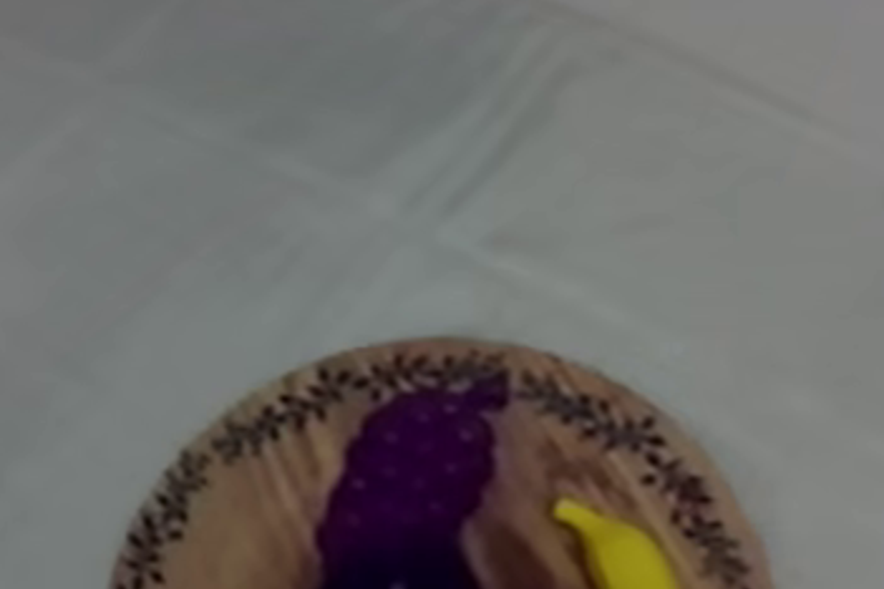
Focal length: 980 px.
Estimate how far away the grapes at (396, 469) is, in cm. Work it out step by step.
Real span: about 6.6 cm
Edges: (345, 450), (480, 500)
Span in pixels = sqrt((480 - 345)^2 + (500 - 450)^2) = 144 px
Depth = focal length * real span / span in pixels = 980 * 6.6 / 144 = 44.9 cm
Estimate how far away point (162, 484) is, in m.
0.462
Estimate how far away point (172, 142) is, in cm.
59.0
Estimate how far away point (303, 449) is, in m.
0.467
